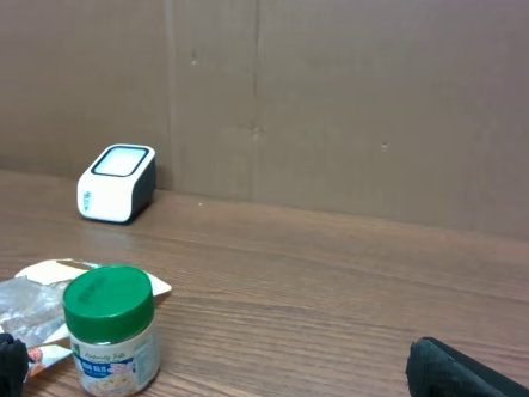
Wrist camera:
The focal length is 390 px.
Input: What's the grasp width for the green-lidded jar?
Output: Around 6.0 centimetres across.
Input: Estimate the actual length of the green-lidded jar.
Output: Roughly 10.0 centimetres.
